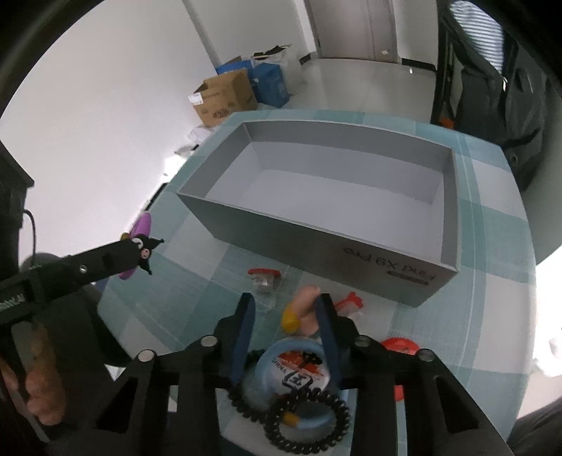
Find the depth of pixel 419,189. Measure in cm. Answer in JSON. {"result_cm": 15}
What distance separates pixel 376,322 from the camera (cm)? Answer in JSON. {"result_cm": 13}
Which one is closer up, pixel 159,270 or pixel 243,425? Answer in JSON. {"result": "pixel 243,425"}
What's the distance between pixel 267,319 and pixel 335,213 (cm)? Answer in JSON. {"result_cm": 10}
please estimate depth for pixel 335,213
Measure in cm. Answer in JSON. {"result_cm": 17}
